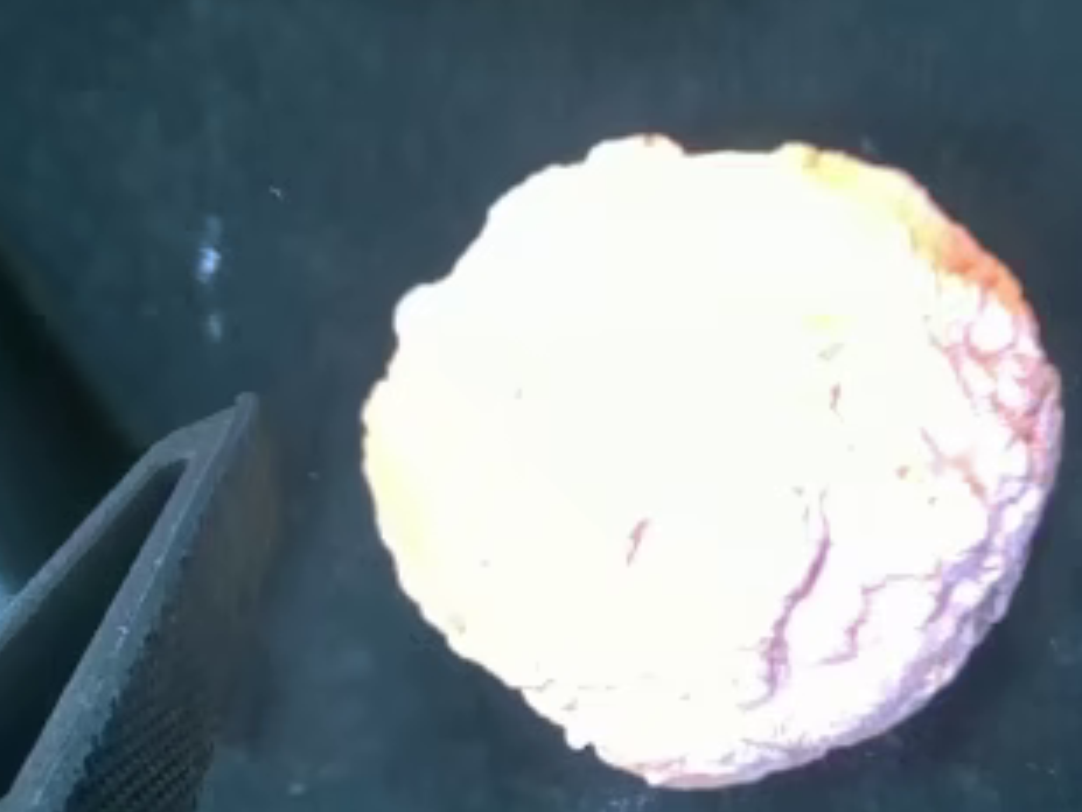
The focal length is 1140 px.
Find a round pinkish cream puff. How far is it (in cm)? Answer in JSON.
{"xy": [709, 467], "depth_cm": 10.5}
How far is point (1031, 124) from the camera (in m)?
0.150
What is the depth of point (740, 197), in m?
0.115
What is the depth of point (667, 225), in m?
0.115
